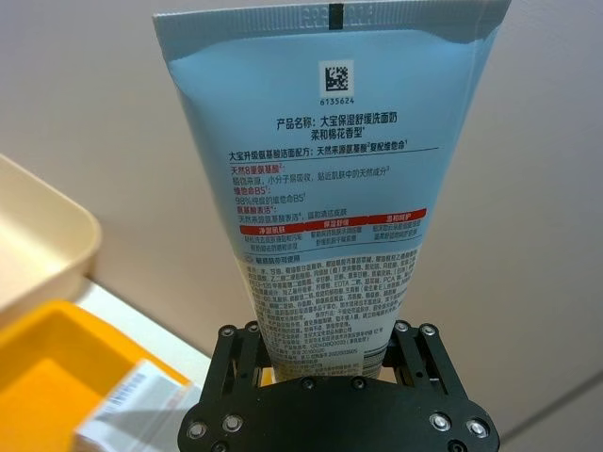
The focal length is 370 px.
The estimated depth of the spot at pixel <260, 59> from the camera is 3.1 in.
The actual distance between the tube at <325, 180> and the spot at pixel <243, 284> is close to 11.0 in.
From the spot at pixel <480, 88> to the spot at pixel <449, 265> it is 5.2 in.
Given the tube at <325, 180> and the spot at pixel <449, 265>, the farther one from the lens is the spot at pixel <449, 265>.
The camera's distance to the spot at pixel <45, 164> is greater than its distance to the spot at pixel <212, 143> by 11.1 in.
